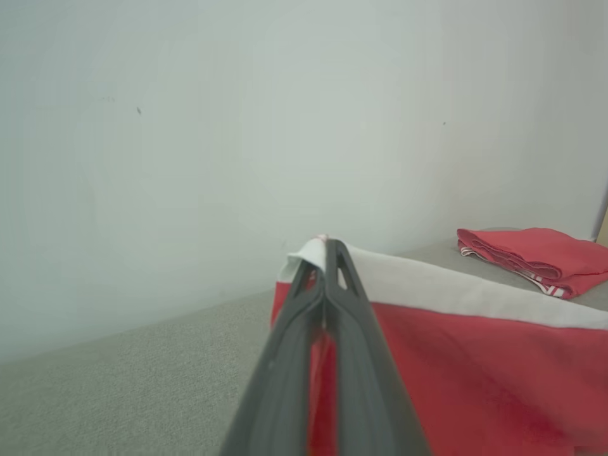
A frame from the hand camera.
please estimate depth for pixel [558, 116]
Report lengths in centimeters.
79.6 centimeters
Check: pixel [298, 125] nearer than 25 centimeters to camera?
no
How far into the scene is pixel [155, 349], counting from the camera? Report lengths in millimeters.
315 millimeters
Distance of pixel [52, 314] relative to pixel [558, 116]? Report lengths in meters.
1.218 meters
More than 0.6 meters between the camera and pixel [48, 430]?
no
